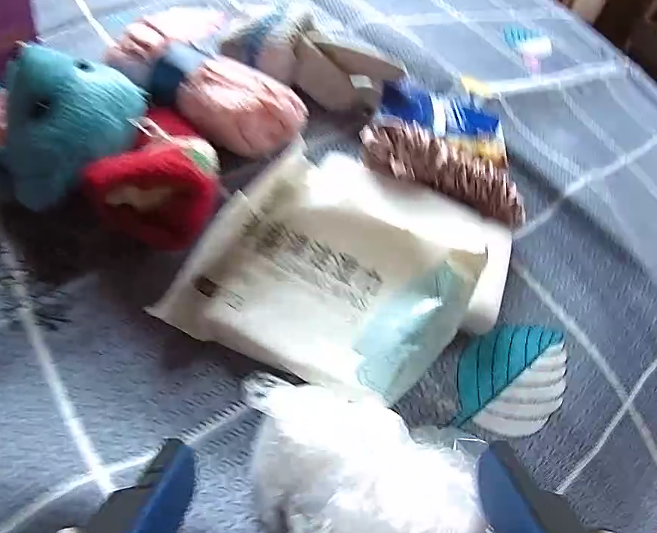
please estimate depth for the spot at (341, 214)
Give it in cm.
16.8 centimetres
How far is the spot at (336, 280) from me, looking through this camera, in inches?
6.4 inches
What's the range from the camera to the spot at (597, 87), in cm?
38.8 centimetres
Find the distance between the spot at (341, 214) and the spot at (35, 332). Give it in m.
0.128 metres
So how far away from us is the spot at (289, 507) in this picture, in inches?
4.2 inches
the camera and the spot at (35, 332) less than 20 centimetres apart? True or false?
true
